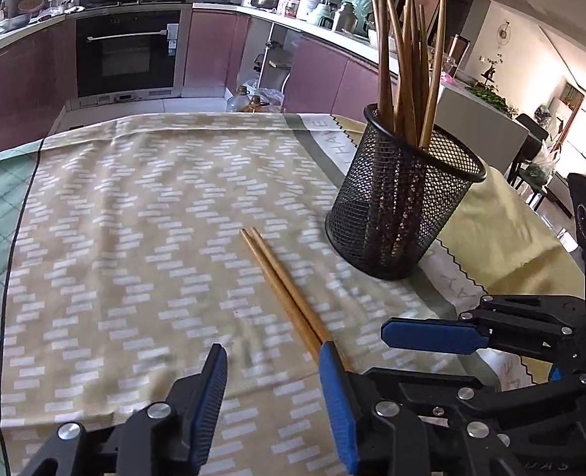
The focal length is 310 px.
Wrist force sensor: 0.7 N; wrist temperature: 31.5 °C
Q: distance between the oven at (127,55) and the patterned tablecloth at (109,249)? Straight-line distance, the oven at (127,55) to the patterned tablecloth at (109,249): 90.9 inches.
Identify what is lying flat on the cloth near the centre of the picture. Two thin brown wooden sticks are lying side by side there.
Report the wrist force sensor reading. 0.7 N
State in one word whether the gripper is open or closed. Open
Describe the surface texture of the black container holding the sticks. Fine wire mesh
